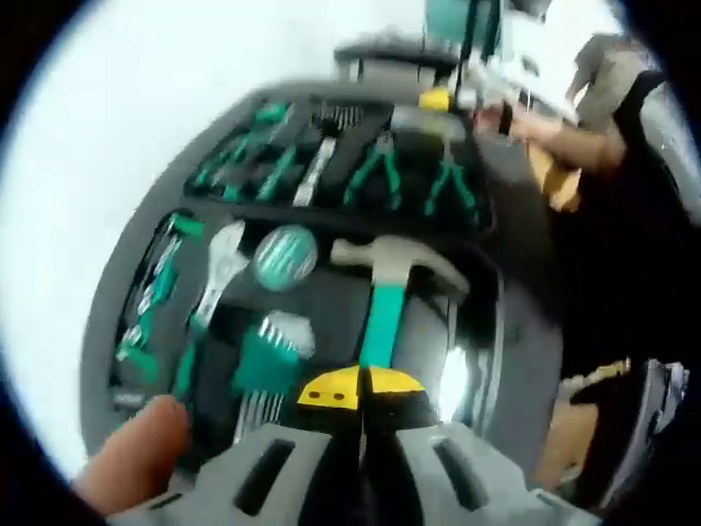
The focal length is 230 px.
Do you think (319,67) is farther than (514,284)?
Yes

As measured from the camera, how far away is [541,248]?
0.195 meters

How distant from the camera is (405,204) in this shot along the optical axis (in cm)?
21.1

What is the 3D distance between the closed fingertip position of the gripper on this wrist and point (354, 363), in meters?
0.025

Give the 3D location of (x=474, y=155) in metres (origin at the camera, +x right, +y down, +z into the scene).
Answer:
(0.157, -0.140, 0.251)

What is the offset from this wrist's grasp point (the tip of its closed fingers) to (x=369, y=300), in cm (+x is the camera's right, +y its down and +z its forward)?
(1.3, -2.3, 3.9)

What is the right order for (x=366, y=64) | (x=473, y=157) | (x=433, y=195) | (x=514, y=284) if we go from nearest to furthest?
(x=514, y=284) → (x=433, y=195) → (x=473, y=157) → (x=366, y=64)

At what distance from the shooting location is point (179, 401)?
0.124 meters

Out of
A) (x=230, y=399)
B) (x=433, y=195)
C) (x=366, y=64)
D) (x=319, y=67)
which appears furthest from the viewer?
(x=366, y=64)

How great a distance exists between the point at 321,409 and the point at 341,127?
1.043 ft

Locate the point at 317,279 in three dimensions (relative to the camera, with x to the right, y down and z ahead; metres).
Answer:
(-0.028, 0.013, 0.172)

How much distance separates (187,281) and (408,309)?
0.639 ft

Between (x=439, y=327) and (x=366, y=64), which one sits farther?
(x=366, y=64)

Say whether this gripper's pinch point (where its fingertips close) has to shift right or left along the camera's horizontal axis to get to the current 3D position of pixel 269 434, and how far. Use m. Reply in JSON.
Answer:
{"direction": "left", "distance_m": 0.023}

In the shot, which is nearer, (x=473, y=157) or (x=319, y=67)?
(x=473, y=157)

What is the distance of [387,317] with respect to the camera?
0.483ft

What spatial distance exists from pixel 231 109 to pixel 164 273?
17.89 inches

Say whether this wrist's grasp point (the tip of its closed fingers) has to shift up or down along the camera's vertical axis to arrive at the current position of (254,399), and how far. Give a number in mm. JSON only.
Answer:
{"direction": "down", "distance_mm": 48}

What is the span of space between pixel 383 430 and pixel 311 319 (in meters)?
0.109

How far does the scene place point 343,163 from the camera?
0.241 metres

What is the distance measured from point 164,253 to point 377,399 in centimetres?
25.3

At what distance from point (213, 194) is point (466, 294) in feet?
0.932

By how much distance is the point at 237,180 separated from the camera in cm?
23.9

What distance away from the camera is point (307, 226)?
0.196 m

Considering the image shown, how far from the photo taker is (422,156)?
0.811ft

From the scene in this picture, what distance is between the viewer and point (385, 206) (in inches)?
8.27

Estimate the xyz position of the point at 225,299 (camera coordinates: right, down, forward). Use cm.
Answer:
(-10.6, 3.1, 16.7)
